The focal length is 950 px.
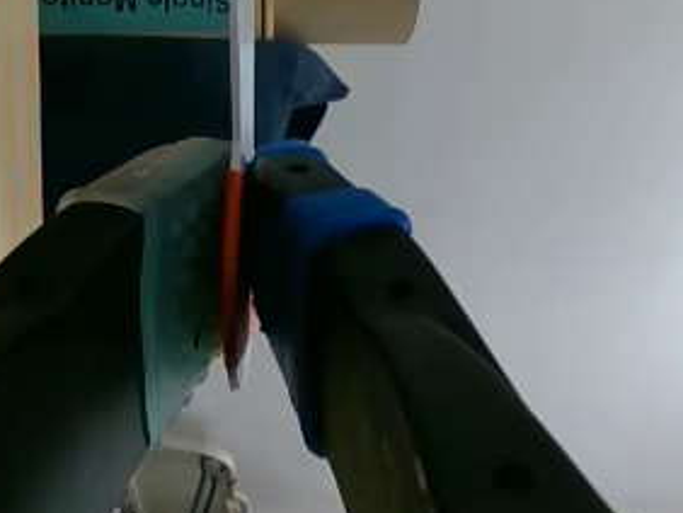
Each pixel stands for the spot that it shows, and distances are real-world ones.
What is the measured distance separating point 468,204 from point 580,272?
268mm

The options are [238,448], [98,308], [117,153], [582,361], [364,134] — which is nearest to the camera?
[98,308]

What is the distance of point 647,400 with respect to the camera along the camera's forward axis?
1.964m

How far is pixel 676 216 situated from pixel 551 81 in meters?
0.366

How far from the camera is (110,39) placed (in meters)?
0.522

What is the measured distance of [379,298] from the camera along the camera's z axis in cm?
9.1

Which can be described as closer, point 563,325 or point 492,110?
point 492,110

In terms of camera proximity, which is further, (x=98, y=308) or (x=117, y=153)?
(x=117, y=153)

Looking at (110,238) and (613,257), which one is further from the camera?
(613,257)

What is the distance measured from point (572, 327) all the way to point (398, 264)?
170.0cm

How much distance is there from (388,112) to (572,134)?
0.260 meters

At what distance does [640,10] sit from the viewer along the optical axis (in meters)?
1.131

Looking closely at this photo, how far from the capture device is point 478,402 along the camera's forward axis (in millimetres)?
75

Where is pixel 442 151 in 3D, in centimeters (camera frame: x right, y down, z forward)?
(14.3, -15.2, 135.5)

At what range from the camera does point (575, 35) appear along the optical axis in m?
1.169

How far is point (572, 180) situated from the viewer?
140.0 centimetres

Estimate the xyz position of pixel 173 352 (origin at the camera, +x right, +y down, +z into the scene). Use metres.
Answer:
(-0.019, 0.011, 0.108)

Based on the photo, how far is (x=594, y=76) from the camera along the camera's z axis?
4.011 ft

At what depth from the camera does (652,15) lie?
113.7 cm

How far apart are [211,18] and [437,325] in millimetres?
493

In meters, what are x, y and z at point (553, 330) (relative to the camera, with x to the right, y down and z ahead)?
(0.385, 0.132, 1.753)

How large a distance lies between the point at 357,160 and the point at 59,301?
1308 mm

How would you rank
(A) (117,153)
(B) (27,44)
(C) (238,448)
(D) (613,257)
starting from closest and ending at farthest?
(B) (27,44)
(A) (117,153)
(D) (613,257)
(C) (238,448)
